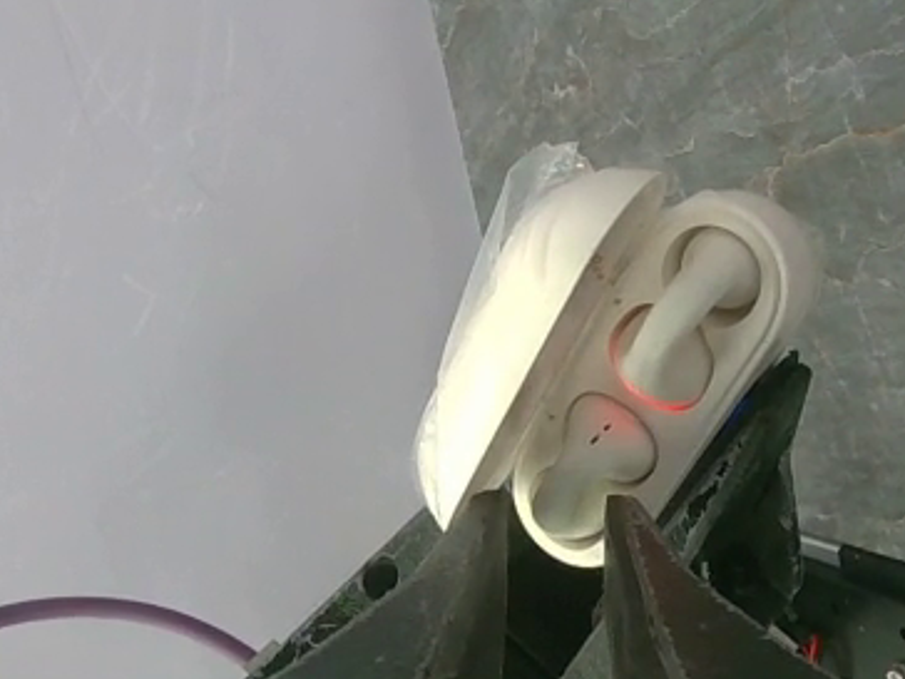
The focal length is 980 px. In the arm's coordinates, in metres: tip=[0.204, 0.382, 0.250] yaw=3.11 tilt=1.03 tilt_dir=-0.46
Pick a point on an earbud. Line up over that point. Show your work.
Earbud: pixel (610, 451)
Going straight down, the gripper lands at: (557, 513)
Error right in the image ≈ 0.005 m
Error up in the image ≈ 0.011 m
Image right, in the arm's axes = (cos(yaw), sin(yaw)) = (cos(3.11), sin(3.11)) = (-1.000, 0.032)
Image up, in the arm's axes = (-sin(yaw), cos(yaw)) = (-0.032, -1.000)
Move = error right × image right + error up × image up = 0.005 × (-1.000, 0.032) + 0.011 × (-0.032, -1.000) = (-0.005, -0.011) m
Target = tip + move = (0.204, 0.382) + (-0.005, -0.011) = (0.199, 0.371) m
Distance to move = √((-0.005)² + (-0.011)²) = 0.012 m
Lined up before moving (within 0.02 m)? 0.012 < 0.02, so yes
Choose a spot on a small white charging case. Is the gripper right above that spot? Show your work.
Small white charging case: pixel (592, 252)
Going straight down, the gripper lands at: (557, 513)
Error right in the image ≈ 0.007 m
Error up in the image ≈ 0.044 m
Image right, in the arm's axes = (cos(yaw), sin(yaw)) = (cos(3.11), sin(3.11)) = (-1.000, 0.032)
Image up, in the arm's axes = (-sin(yaw), cos(yaw)) = (-0.032, -1.000)
Move = error right × image right + error up × image up = 0.007 × (-1.000, 0.032) + 0.044 × (-0.032, -1.000) = (-0.008, -0.044) m
Target = tip + move = (0.204, 0.382) + (-0.008, -0.044) = (0.196, 0.338) m
Distance to move = √((-0.008)² + (-0.044)²) = 0.045 m
Lined up (within 0.02 m)? 0.045 ≥ 0.02, so no
